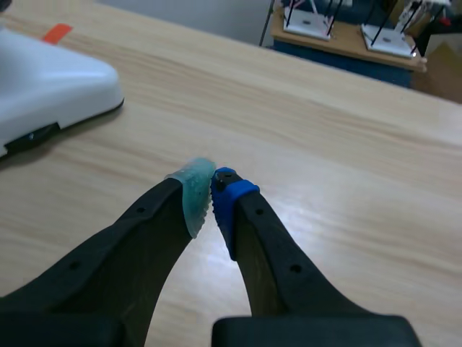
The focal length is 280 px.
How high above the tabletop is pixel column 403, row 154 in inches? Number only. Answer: 0.0
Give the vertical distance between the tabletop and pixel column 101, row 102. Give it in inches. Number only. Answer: 0.9
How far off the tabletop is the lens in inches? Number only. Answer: 8.7
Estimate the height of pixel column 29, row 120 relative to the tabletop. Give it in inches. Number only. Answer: 1.4
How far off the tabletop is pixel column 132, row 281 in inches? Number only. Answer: 5.4
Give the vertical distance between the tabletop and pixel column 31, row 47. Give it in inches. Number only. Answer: 2.3
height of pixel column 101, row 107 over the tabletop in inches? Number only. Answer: 0.6
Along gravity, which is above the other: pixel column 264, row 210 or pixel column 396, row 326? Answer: pixel column 396, row 326
